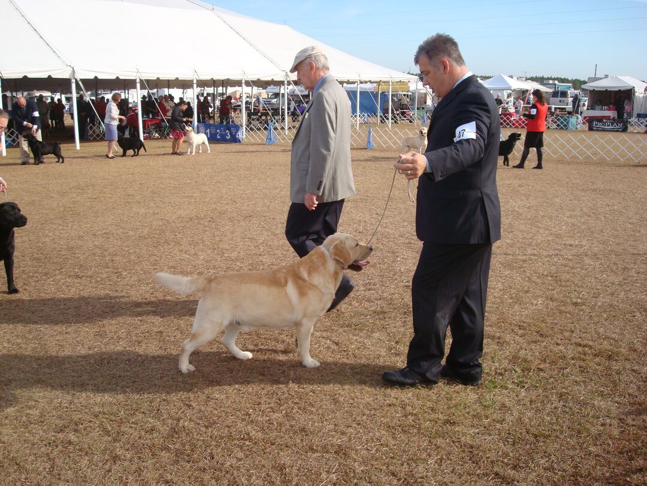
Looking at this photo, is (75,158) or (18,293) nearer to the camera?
(18,293)

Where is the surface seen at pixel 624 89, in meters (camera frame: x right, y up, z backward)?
(21.53, 10.95, -37.31)

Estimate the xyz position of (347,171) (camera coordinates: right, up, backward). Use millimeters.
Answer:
(197, 577, -4238)

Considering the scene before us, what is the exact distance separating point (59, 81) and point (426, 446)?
30.4 metres

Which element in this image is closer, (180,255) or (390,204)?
(180,255)

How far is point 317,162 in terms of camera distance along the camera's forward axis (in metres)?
3.91

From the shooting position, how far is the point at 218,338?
436 centimetres

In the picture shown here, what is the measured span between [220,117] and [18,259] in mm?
23870

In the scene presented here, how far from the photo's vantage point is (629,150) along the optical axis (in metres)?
19.1

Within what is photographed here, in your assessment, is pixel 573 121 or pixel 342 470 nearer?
pixel 342 470

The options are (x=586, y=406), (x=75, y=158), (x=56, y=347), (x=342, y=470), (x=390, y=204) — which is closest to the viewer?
(x=342, y=470)

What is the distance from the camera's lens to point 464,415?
3121 millimetres

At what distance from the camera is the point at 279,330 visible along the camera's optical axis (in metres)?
4.50

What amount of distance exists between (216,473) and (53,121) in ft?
109

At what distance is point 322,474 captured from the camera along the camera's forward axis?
2617mm

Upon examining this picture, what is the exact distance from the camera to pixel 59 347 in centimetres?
408

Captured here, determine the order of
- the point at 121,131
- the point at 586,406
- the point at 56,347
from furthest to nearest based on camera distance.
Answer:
the point at 121,131 → the point at 56,347 → the point at 586,406

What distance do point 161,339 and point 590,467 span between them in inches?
123

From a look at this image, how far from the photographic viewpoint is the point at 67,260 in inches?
250

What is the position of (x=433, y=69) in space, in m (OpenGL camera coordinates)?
(0.63, 0.99, -2.99)

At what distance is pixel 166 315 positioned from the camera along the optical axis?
472 centimetres

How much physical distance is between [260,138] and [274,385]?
2170 cm

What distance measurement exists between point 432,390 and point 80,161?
15686mm
